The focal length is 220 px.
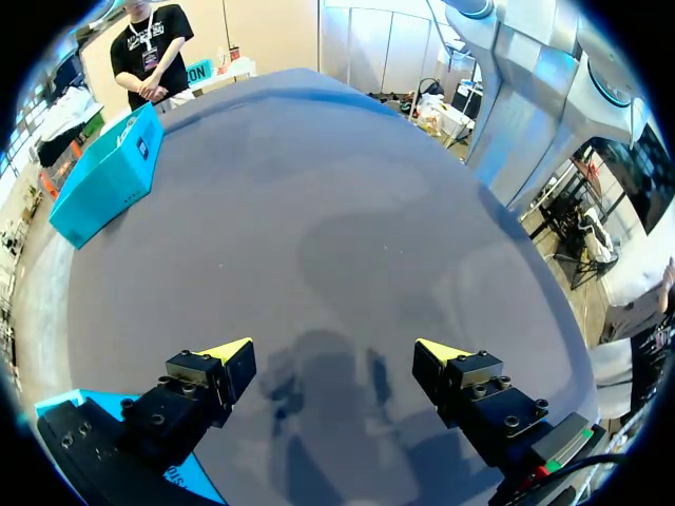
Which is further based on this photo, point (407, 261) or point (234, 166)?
point (234, 166)

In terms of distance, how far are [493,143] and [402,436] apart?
792 mm

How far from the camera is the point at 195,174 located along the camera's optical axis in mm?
365

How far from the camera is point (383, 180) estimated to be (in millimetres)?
353

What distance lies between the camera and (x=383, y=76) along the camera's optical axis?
6.160ft

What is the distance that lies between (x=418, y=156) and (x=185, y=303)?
1.566 ft

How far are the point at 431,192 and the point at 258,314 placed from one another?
326 mm

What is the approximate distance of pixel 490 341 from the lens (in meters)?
0.226

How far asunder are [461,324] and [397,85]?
2.876 meters

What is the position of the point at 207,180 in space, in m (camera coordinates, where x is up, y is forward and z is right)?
(0.146, 0.353, -0.243)

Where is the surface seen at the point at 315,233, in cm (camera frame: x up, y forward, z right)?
(3.3, 29.8, -2.7)

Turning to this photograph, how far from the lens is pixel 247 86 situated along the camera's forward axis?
2.090 ft

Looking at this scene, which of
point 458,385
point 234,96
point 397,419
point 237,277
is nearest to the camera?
point 458,385

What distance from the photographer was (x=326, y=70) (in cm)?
162.8

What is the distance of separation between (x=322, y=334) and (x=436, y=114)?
7.873 ft

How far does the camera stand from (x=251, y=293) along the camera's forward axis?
0.834ft

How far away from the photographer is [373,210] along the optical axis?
319 millimetres

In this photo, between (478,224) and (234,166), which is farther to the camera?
(234,166)

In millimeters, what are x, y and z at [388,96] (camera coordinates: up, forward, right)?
(1962, 2129, 643)

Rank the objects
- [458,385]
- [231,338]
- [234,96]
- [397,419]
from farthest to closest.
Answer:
[234,96], [231,338], [397,419], [458,385]

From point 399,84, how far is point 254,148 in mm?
2651

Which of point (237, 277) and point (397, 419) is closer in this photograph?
point (397, 419)

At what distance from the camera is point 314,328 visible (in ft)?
0.779
